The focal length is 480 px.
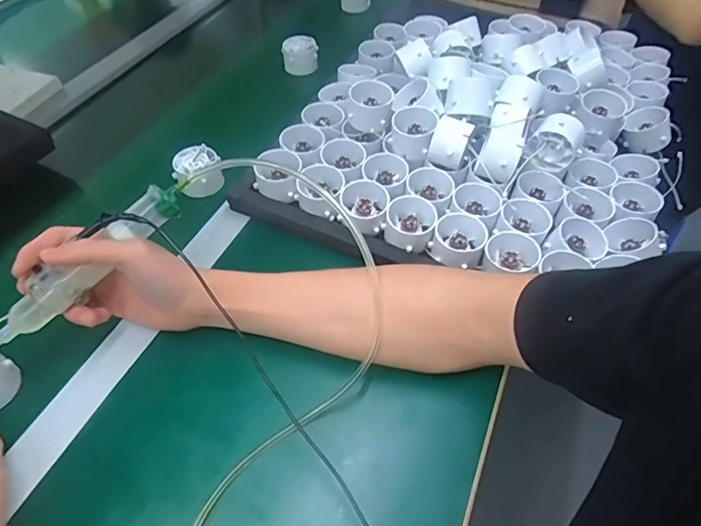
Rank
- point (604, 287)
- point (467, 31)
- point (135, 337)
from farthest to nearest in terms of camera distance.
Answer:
point (467, 31) → point (135, 337) → point (604, 287)

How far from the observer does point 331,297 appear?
15.61 inches

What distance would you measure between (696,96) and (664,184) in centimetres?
31.1

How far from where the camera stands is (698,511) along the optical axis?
265 mm

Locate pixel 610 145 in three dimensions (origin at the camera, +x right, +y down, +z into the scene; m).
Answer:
(0.294, -0.133, 0.543)

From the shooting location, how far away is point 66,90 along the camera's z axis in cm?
69.9

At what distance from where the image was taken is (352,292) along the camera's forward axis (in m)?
0.394

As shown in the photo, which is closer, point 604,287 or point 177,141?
point 604,287

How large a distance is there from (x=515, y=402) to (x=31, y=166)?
0.642 metres

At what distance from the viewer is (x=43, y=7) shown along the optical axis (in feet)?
4.949

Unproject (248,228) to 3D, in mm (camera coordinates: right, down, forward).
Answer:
(-111, -37, 521)

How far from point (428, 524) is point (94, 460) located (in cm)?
25.2

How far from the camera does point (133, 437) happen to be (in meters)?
0.374

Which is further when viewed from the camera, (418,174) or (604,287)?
(418,174)

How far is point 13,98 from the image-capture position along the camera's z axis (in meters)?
0.653

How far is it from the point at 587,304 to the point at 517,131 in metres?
0.247

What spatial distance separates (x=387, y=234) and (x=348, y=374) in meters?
0.148

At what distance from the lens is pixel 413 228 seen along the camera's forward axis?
1.570 feet

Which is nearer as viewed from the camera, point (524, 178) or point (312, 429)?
point (312, 429)

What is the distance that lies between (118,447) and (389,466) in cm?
20.9

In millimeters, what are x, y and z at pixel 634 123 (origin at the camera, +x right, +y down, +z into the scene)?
(343, -169, 581)

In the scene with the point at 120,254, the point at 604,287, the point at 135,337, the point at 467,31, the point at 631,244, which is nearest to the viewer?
the point at 604,287

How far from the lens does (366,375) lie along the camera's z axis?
40.9 cm
